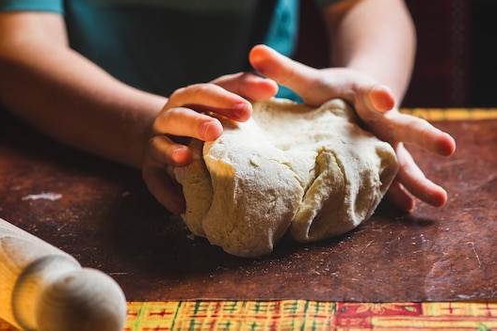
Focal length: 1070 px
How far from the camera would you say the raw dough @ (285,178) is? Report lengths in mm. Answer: ~876 mm.
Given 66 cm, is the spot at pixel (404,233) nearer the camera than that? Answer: No.
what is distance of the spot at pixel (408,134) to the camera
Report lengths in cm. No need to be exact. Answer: ~92 cm.
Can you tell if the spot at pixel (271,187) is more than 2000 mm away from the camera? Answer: No.
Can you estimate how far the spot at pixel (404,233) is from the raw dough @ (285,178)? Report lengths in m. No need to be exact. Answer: ~0.11 m.
